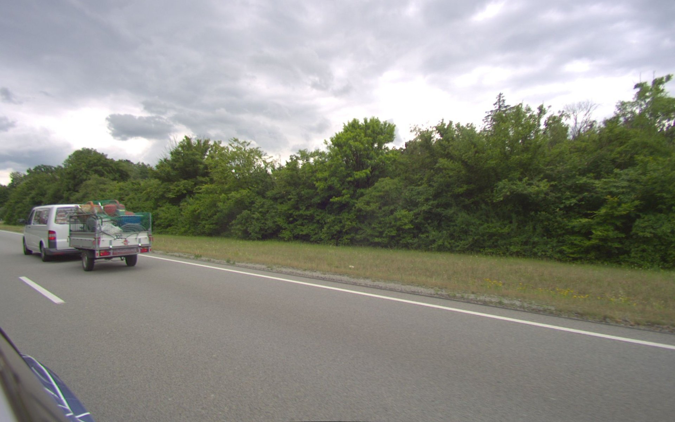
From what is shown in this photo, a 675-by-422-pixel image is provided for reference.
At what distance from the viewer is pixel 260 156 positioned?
31.8 meters

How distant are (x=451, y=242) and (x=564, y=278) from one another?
791 centimetres

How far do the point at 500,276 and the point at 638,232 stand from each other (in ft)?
23.0

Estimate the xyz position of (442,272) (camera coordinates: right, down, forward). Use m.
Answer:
(3.69, 2.03, 11.71)

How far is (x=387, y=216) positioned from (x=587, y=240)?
33.3 feet

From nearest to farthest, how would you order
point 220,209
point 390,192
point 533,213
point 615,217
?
point 615,217 → point 533,213 → point 390,192 → point 220,209

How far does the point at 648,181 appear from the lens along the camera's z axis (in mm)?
12927

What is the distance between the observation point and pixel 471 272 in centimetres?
1207

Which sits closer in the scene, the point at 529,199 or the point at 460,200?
the point at 529,199

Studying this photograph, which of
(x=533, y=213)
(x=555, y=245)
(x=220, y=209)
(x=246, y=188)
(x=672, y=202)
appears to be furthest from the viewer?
(x=246, y=188)

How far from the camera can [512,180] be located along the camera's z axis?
1715cm

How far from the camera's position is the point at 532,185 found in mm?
17581

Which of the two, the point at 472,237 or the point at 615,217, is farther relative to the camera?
the point at 472,237

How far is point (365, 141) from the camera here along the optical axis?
23.1 m

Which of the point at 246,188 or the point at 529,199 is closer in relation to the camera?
the point at 529,199

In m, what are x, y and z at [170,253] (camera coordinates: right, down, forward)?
(-3.86, 1.01, 8.36)

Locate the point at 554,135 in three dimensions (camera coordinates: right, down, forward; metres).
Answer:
(12.54, -4.09, 19.76)

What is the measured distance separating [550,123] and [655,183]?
16.4ft

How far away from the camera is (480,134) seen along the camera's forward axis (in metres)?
18.6

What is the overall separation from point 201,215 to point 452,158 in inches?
945

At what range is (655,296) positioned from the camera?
7991mm

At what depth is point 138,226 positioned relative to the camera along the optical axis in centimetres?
825

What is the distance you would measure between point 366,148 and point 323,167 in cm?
372
